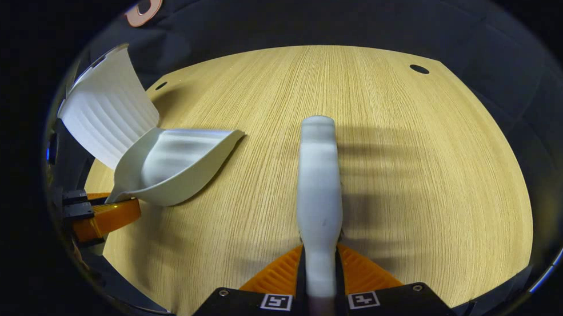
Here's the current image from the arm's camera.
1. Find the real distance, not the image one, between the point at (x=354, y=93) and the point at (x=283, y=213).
24.0 centimetres.
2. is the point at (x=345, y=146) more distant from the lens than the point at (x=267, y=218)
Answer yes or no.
Yes.
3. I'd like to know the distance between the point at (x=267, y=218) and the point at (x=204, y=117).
23.7 centimetres.
